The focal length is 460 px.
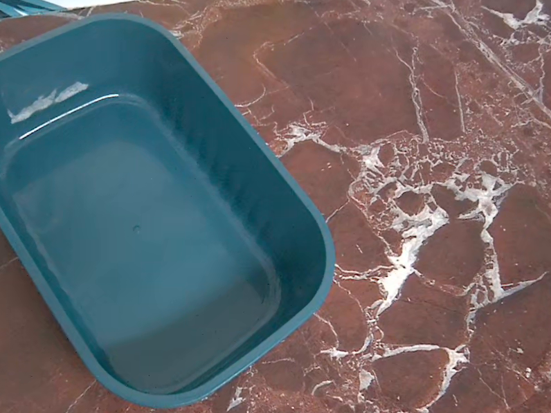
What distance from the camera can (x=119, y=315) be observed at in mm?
291

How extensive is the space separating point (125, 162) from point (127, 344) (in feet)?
0.441

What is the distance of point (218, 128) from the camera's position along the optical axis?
33.7cm

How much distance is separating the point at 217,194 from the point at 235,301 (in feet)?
0.268

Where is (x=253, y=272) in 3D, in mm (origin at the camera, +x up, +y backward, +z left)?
(-46, -336, 19)

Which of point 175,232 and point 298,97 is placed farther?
point 298,97

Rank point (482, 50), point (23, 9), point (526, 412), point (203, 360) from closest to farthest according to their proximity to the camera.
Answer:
point (203, 360), point (526, 412), point (23, 9), point (482, 50)

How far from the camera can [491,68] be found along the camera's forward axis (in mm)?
524

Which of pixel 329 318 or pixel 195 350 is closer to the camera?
pixel 195 350

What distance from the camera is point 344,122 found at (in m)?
0.438

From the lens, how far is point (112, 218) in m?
0.324

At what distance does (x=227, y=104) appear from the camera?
0.322 metres

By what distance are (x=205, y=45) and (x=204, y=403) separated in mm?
297

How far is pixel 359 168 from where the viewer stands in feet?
1.372

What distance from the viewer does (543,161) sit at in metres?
0.480

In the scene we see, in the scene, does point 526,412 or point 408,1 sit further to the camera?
point 408,1

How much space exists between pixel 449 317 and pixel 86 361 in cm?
27.1

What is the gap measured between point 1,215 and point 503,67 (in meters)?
0.485

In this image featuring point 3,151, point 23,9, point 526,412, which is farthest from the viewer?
point 23,9

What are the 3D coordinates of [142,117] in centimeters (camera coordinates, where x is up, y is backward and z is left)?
(6.5, -37.2, 11.0)

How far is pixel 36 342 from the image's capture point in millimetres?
270

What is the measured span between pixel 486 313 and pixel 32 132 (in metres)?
0.368

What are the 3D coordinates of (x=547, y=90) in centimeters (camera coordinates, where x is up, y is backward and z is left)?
(9.8, -53.0, -25.2)
